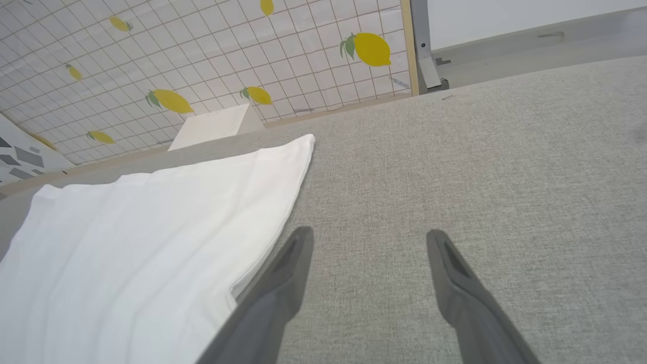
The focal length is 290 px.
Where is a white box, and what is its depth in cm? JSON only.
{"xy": [217, 125], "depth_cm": 80.2}
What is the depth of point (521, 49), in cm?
87.9
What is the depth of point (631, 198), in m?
0.17
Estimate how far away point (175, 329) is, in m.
0.18
